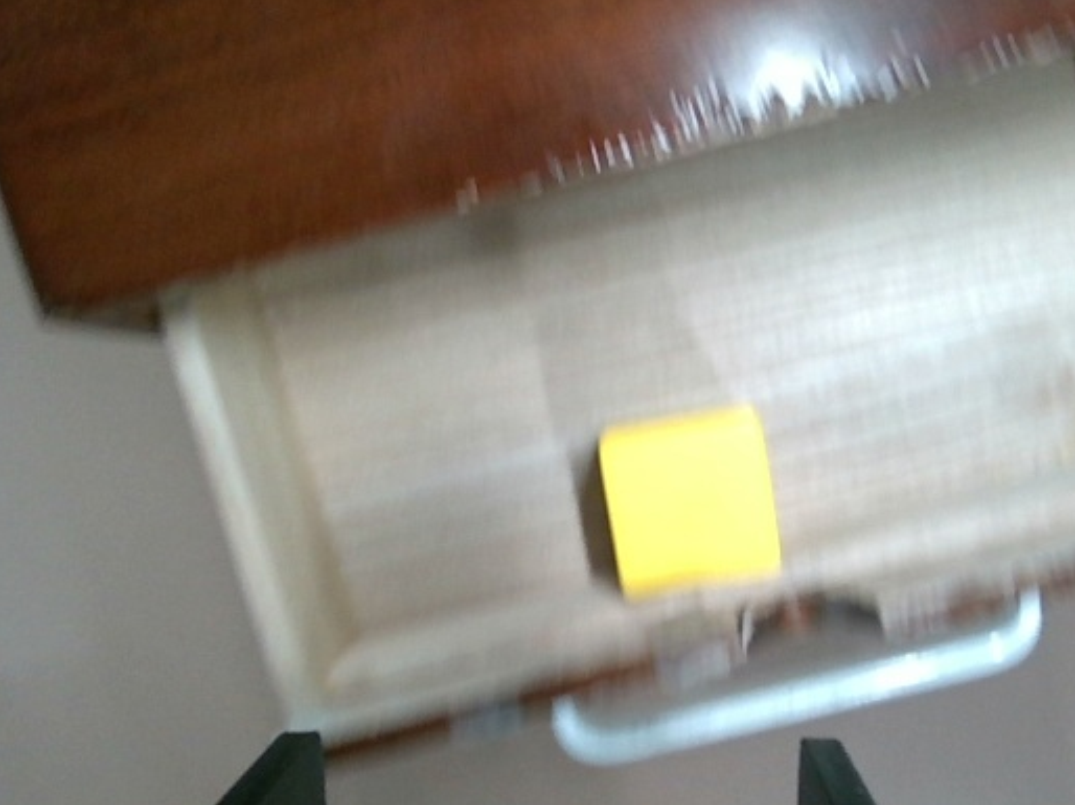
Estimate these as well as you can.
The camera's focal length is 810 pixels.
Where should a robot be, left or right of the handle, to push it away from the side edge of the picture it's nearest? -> right
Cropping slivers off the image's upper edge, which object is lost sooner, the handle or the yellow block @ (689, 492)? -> the yellow block
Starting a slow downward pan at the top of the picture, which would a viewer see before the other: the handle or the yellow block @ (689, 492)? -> the yellow block
